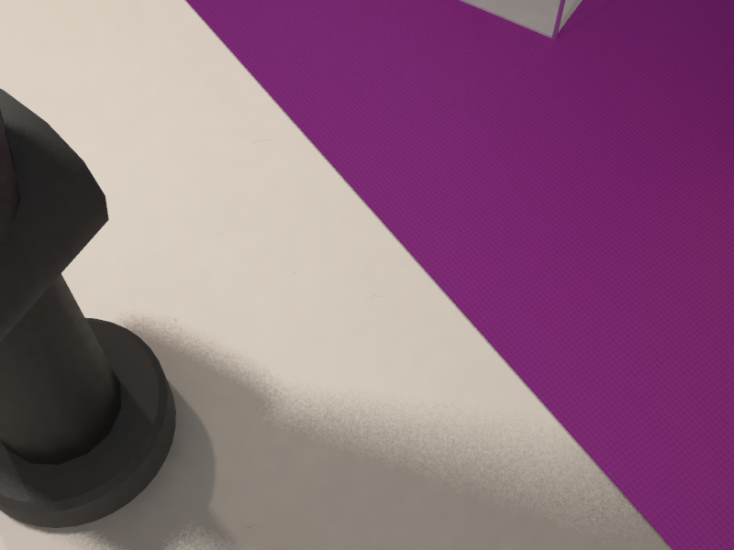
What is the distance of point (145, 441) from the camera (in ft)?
1.602

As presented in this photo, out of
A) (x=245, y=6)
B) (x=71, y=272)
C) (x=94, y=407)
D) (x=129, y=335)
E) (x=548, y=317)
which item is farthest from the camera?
(x=245, y=6)

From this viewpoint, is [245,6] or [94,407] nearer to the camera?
[94,407]

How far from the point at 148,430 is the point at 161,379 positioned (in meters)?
0.033

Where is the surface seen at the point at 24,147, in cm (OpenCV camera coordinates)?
(-13.0, -4.9, 34.0)

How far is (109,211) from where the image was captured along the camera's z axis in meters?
0.616

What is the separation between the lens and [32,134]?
0.343 metres

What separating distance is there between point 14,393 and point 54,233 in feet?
0.322

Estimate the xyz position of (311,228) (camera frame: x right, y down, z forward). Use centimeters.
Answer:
(-3.8, -3.2, 60.8)

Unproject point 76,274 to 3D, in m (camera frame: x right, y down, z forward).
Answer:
(-0.191, 0.000, 0.588)

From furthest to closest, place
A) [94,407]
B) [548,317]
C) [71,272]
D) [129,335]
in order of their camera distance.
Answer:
[548,317]
[71,272]
[129,335]
[94,407]

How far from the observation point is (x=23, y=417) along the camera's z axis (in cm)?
42.9

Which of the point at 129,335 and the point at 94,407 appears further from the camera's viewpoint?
the point at 129,335

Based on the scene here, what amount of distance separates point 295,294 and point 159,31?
27.3cm

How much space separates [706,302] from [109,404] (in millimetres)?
1429

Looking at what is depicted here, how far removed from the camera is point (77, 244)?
37.3 cm

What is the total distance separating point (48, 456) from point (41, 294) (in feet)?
0.455

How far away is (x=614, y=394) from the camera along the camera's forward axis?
157.8 cm

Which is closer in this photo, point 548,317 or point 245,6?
point 548,317

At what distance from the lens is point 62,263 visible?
14.58 inches

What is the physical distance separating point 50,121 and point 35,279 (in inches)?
13.53

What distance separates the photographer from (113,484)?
0.478m

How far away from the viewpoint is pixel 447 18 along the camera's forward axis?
6.886ft
